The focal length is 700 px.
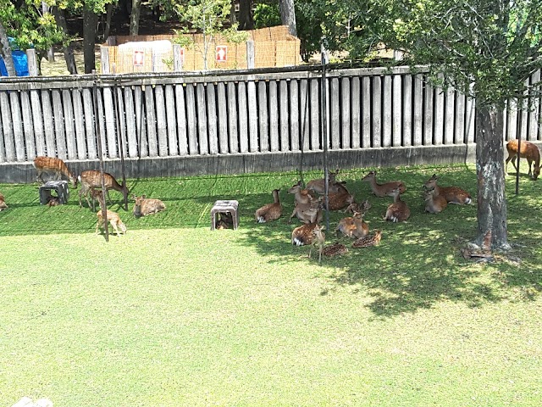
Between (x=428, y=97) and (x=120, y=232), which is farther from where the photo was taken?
(x=428, y=97)

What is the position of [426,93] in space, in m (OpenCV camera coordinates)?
(3.40, -2.40, 15.35)

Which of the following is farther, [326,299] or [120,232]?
[120,232]

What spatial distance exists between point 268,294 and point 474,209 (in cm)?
473

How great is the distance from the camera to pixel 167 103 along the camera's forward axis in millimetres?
15539

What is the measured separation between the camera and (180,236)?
11.4m

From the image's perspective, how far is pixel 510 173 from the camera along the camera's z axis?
47.2ft

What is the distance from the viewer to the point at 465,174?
14672mm

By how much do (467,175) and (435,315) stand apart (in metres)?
7.08

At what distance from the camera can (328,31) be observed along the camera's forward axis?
35.2 ft

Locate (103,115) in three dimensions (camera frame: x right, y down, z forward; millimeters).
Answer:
(-3750, -1965, 15742)

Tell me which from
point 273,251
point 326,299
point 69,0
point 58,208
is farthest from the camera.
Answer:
point 69,0

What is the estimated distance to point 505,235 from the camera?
32.1ft

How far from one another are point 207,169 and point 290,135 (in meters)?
1.98

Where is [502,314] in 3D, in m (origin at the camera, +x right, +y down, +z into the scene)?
(2.63, 1.26, 7.98)

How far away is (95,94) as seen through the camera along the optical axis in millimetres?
11109

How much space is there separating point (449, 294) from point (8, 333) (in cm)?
520

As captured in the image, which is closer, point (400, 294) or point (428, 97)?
point (400, 294)

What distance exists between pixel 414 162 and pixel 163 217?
6028mm

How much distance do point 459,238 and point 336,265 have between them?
2032 mm

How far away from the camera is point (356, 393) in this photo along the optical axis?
6402 millimetres

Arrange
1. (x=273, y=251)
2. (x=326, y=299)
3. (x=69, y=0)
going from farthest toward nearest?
(x=69, y=0) → (x=273, y=251) → (x=326, y=299)

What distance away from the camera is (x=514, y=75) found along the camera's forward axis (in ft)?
27.3
